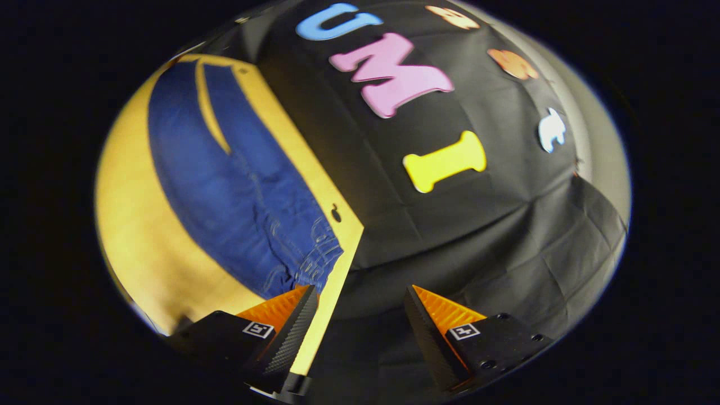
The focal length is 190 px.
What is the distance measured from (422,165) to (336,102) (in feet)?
1.302

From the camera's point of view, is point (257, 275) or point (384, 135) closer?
point (257, 275)

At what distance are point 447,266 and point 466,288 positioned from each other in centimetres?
14.7

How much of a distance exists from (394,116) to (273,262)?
57.4cm

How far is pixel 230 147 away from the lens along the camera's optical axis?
327mm

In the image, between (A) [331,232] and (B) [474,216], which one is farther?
(B) [474,216]

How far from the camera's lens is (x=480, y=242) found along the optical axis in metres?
0.681

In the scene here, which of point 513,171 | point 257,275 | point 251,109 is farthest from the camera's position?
point 513,171

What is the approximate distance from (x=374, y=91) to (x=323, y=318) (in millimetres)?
738

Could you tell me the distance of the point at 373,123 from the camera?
542mm

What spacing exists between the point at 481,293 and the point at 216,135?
1031 millimetres

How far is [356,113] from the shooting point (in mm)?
537

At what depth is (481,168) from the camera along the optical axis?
0.558m

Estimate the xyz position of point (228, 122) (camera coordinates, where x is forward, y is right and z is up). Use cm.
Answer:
(32.9, -35.3, 25.3)

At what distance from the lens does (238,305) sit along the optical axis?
0.643 ft

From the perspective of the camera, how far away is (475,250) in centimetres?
67.5

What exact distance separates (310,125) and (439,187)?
21.73 inches

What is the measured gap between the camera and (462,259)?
2.225 feet

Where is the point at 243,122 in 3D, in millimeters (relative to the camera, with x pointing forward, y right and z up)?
(375, -334, 272)

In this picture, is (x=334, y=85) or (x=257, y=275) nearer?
(x=257, y=275)

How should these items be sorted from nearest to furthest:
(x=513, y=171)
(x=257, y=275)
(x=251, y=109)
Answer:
(x=257, y=275), (x=251, y=109), (x=513, y=171)

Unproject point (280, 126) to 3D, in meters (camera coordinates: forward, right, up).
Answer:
(0.531, -0.285, 0.322)

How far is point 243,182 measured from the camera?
323mm
